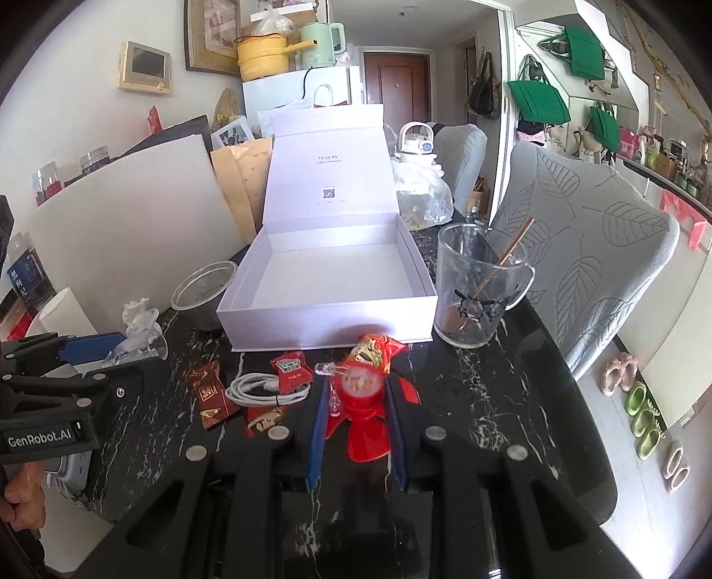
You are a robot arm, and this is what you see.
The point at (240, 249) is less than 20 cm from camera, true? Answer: No
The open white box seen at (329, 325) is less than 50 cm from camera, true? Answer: Yes
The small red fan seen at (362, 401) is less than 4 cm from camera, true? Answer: No
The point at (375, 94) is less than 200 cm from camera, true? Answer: No
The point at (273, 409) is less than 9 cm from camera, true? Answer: No
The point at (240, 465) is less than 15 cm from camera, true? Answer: Yes
